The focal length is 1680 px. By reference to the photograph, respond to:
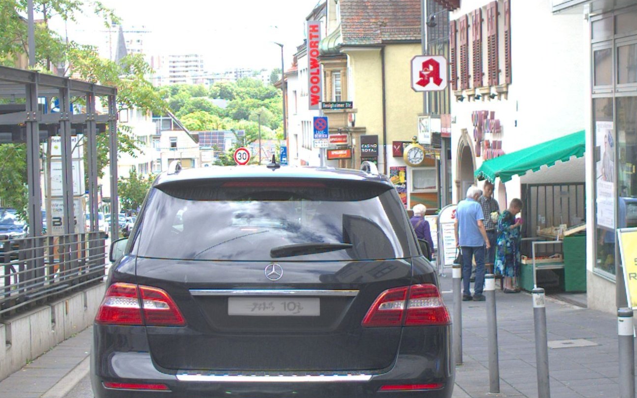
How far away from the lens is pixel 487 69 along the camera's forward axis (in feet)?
114

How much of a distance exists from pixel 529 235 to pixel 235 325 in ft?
64.8

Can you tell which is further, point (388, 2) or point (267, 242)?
point (388, 2)

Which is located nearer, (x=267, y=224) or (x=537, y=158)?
(x=267, y=224)

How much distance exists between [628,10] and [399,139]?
4362 centimetres

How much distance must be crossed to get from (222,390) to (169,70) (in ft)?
81.6

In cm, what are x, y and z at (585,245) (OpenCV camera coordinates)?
(412, 72, 2605)

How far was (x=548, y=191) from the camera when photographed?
2862 cm

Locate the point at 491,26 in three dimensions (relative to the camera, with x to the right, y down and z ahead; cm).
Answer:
(340, -337, 3326)

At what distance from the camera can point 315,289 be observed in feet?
26.8

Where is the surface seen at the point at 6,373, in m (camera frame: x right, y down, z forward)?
(-2.60, 1.45, 13.90)

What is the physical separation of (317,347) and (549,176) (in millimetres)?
20873

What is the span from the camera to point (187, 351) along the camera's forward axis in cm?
815

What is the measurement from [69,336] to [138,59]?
598 inches

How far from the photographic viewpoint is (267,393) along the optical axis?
7977 mm

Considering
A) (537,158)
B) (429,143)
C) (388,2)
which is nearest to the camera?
(537,158)

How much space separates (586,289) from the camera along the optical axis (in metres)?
26.1

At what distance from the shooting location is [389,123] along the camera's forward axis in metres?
64.3

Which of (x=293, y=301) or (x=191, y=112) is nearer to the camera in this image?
(x=293, y=301)

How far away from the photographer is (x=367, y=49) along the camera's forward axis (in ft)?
209

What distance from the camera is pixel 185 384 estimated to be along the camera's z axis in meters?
8.11

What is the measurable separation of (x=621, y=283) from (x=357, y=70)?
46215mm

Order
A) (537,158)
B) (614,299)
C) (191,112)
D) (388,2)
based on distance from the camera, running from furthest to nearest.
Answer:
(388,2) > (191,112) > (537,158) > (614,299)
